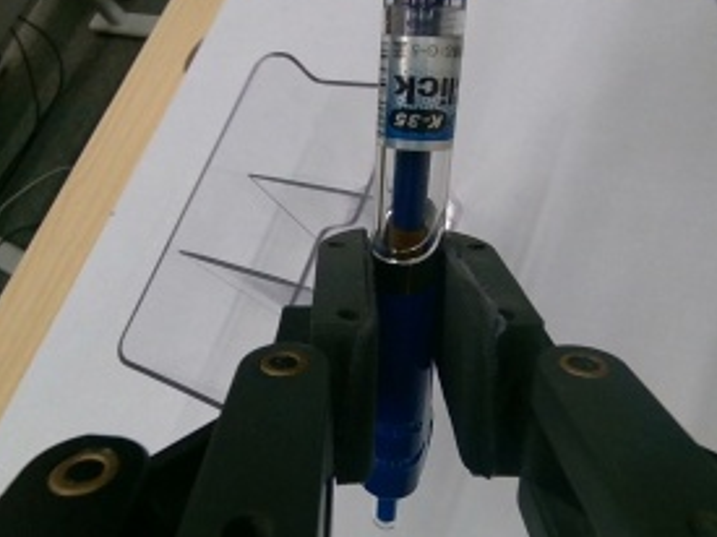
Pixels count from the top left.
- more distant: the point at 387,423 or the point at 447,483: The point at 447,483.
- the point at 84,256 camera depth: 40 centimeters.
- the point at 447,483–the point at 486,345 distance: 17 centimeters.
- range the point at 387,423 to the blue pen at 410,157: 5 centimeters.
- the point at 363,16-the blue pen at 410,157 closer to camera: The blue pen at 410,157.
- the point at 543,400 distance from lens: 7 centimeters.
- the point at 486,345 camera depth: 8 centimeters.
